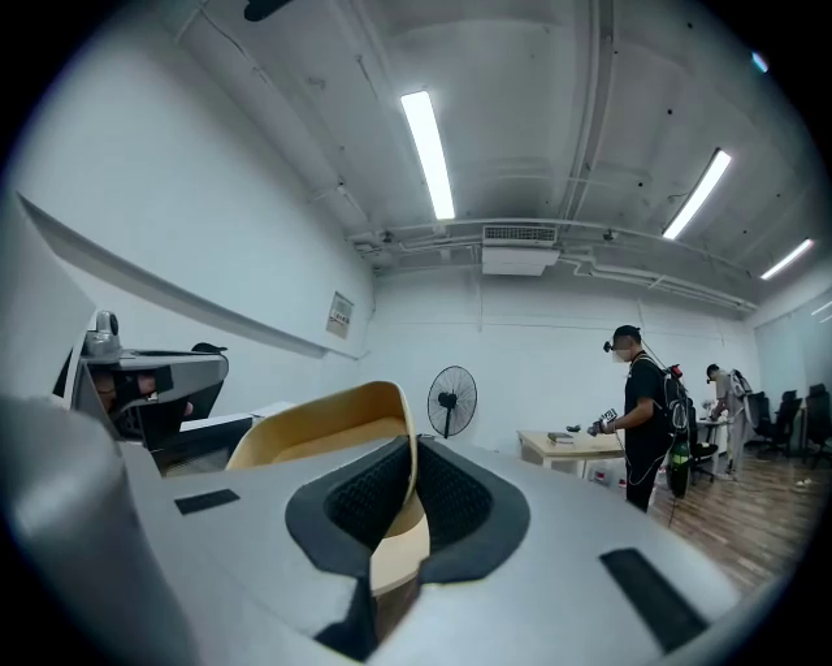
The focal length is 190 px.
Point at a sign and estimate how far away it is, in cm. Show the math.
Position in the image: (339, 312)
Edges: (335, 334), (345, 296)
Apparent size = √((345 − 335)² + (334 − 296)²) = 39 px
True size ≈ 54.0 cm
Distance = focal length × true size ÷ apparent size = 190 × 54.0 ÷ 39 = 263.1 cm
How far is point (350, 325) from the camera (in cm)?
276.1
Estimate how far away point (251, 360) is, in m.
1.492
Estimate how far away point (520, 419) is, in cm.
221.6
